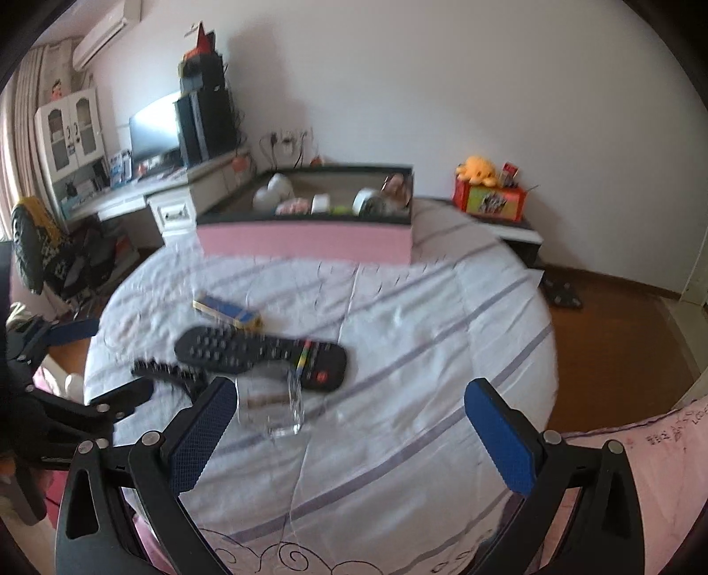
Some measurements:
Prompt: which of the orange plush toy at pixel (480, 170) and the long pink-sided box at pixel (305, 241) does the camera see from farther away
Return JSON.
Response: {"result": "orange plush toy"}

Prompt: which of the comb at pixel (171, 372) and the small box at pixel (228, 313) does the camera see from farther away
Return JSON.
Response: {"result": "small box"}

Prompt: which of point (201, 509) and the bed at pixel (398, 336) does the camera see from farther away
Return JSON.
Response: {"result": "bed at pixel (398, 336)"}

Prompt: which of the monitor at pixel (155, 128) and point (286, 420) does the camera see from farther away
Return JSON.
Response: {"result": "monitor at pixel (155, 128)"}

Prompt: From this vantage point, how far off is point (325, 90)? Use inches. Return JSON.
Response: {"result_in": 40.0}

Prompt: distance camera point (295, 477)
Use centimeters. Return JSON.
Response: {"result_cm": 13.2}

